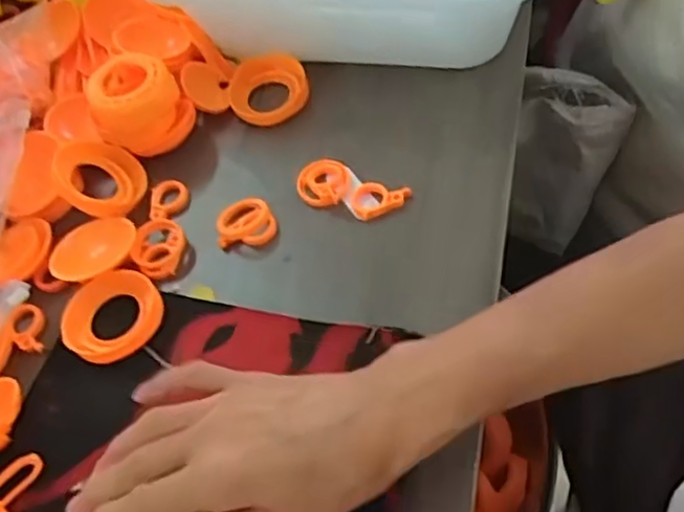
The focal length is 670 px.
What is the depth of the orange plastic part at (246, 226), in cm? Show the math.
Edges: (215, 224), (278, 224)
True span ~ 4.0 cm
Span in pixels = 278 - 215 = 63 px
Distance = focal length * true span / span in pixels = 670 * 4.0 / 63 = 42.5 cm
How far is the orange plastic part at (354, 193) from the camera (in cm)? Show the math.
Edges: (300, 172), (403, 206)
True span ~ 7.1 cm
Span in pixels = sqrt((403 - 300)**2 + (206 - 172)**2) = 108 px
Distance = focal length * true span / span in pixels = 670 * 7.1 / 108 = 44.0 cm
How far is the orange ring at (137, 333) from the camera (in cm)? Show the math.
Edges: (61, 316), (162, 316)
True span ~ 6.1 cm
Span in pixels = 162 - 61 = 101 px
Distance = focal length * true span / span in pixels = 670 * 6.1 / 101 = 40.5 cm
